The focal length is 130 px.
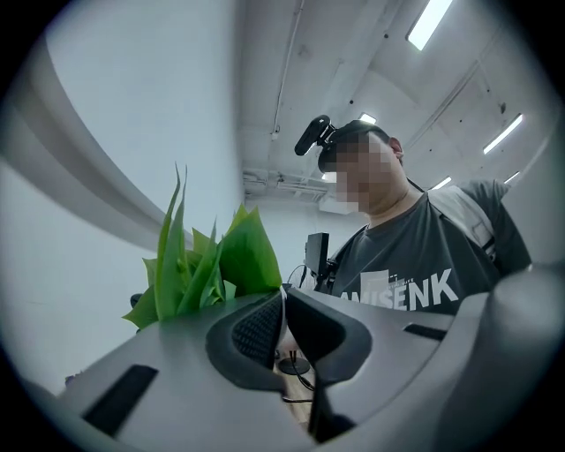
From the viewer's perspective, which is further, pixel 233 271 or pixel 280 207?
pixel 280 207

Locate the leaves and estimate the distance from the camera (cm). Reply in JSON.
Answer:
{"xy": [207, 264], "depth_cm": 9.6}

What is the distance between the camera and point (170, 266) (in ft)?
0.27

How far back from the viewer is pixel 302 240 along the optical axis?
9.010ft

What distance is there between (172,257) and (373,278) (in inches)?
10.93

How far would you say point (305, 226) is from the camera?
9.419 feet

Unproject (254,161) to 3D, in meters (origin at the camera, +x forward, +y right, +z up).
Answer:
(2.220, -0.497, 1.156)

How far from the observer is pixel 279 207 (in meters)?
2.93

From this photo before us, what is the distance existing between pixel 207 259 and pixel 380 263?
25.9cm

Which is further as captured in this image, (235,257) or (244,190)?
(244,190)

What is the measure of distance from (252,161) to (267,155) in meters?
0.31

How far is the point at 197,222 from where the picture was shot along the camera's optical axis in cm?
79.4

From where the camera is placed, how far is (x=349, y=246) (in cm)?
31.8

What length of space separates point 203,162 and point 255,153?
153.2cm

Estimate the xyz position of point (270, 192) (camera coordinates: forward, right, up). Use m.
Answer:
(2.805, -0.256, 0.741)

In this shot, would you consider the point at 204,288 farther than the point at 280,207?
No

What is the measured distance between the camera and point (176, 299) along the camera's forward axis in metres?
0.08

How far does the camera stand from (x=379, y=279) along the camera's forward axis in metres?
0.19
